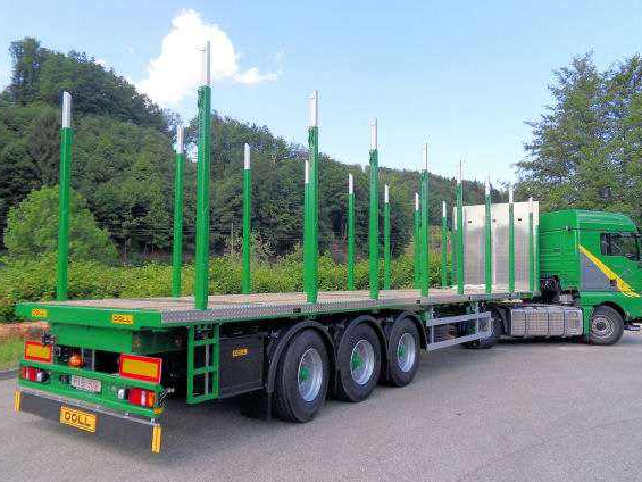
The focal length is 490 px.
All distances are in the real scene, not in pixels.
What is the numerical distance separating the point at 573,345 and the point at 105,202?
53981 millimetres

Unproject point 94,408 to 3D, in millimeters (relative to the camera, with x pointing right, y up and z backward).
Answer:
(-1949, -1444, -4238)

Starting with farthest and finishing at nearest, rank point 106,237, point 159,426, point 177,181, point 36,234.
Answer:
1. point 106,237
2. point 36,234
3. point 177,181
4. point 159,426

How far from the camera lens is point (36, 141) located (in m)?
57.5

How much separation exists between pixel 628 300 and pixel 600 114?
2504 centimetres

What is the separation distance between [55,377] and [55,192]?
27.2m

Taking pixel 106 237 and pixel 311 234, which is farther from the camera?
pixel 106 237

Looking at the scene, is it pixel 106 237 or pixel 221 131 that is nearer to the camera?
pixel 106 237

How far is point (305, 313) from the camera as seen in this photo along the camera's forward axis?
5367 mm

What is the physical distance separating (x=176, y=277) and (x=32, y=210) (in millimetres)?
23140

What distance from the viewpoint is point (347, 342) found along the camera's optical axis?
6122 mm

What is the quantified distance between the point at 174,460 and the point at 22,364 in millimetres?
1921

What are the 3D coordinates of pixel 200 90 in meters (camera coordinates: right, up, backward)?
(-1.10, 1.37, -4.46)

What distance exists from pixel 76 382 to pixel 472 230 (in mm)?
9847

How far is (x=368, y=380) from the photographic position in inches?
259

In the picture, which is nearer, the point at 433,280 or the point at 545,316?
the point at 545,316

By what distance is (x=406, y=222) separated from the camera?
28332 mm

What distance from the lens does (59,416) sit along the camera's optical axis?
4468 millimetres

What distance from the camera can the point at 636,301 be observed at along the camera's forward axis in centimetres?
1148

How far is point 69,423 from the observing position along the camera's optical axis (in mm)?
4373

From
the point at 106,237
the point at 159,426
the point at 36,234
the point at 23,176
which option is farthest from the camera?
the point at 23,176

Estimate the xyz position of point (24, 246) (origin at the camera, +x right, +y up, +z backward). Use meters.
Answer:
(-15.16, -0.26, -24.98)

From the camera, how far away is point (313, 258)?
224 inches
